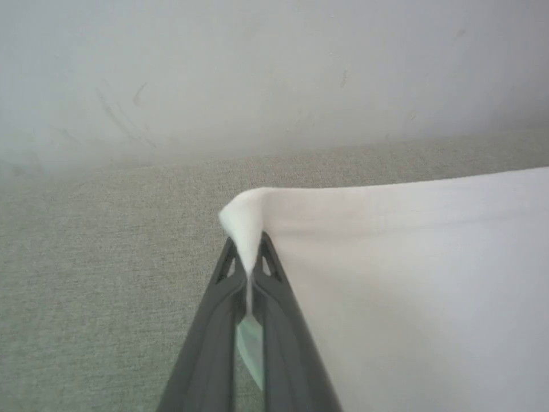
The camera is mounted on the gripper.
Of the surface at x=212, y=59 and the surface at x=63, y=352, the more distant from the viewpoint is the surface at x=212, y=59.
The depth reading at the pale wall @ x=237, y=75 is 27.2 cm.
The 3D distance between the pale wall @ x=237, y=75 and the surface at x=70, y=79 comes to 15.5 cm.
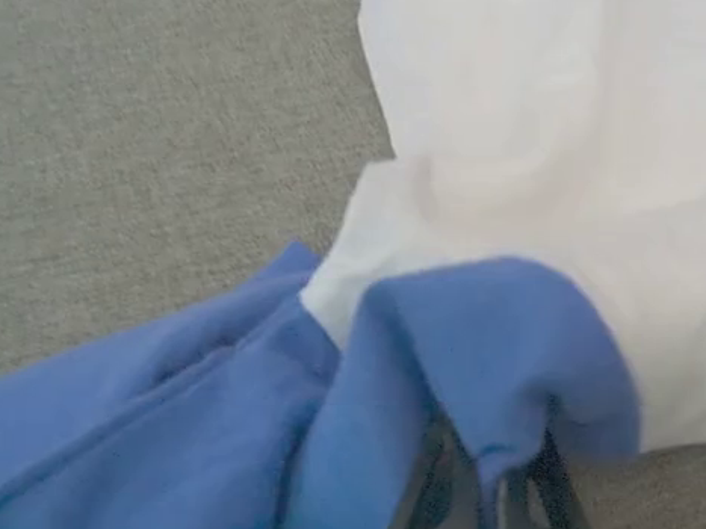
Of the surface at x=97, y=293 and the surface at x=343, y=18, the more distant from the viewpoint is the surface at x=343, y=18.
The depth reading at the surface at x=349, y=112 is 20.6 cm.
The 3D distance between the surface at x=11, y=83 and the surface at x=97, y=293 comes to 8.0 cm.
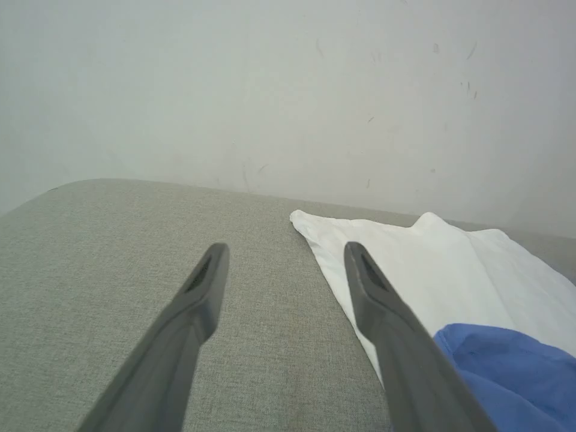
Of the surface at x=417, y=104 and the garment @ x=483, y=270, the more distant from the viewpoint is the surface at x=417, y=104.
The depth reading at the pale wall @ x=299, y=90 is 51.5 cm.
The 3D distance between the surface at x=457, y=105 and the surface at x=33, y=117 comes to 79.0 cm.
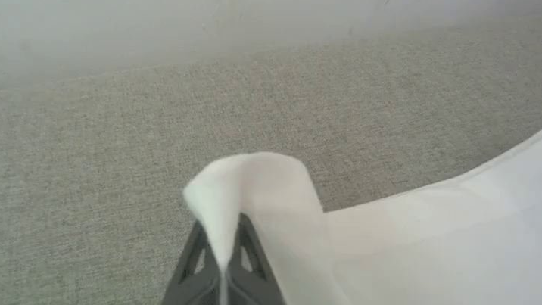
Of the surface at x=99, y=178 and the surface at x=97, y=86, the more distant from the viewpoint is the surface at x=97, y=86.
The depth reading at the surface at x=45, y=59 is 28.3 cm.
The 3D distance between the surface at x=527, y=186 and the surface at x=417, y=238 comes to 7.6 cm.
